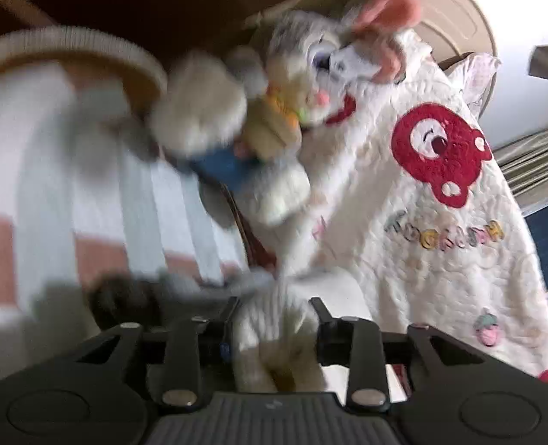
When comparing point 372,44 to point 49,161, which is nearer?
point 49,161

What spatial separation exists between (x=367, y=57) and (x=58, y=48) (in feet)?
1.42

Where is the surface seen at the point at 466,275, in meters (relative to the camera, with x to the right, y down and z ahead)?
(0.346, 0.093, 0.500)

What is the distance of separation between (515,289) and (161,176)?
0.65m

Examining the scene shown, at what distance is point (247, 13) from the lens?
23.5 cm

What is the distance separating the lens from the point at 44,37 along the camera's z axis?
0.14 meters

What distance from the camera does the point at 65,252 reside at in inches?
9.00

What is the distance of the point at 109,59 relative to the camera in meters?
0.20

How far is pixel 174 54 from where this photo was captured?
0.26 m

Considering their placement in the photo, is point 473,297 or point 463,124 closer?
point 473,297

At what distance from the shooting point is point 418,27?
832mm

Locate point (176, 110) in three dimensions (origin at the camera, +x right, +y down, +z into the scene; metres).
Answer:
(-0.106, -0.122, 0.327)

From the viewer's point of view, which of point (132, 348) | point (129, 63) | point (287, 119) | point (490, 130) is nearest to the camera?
point (132, 348)

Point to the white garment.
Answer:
(277, 343)

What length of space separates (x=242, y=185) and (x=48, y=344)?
1.195 feet

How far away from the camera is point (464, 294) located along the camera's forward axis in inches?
19.30

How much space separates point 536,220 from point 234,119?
2.66 metres

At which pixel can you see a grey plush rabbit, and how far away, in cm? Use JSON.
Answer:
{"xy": [290, 91], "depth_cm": 43.4}

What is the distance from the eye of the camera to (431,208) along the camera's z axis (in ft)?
1.80
